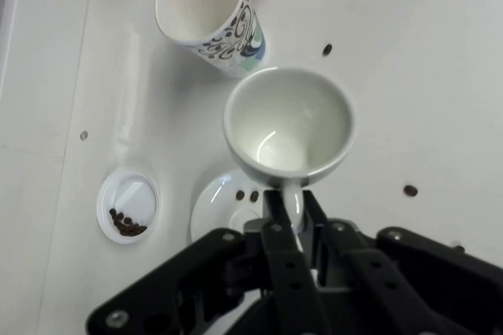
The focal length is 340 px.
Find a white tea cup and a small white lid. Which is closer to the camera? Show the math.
White tea cup: at (288, 110), depth ≈ 18.3 cm
Small white lid: at (127, 194), depth ≈ 43.8 cm
Depths: 18.3 < 43.8
Closer: white tea cup
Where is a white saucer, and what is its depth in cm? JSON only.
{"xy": [220, 212], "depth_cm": 38.1}
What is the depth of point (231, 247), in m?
0.114
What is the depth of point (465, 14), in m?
0.316
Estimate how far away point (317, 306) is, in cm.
7.9
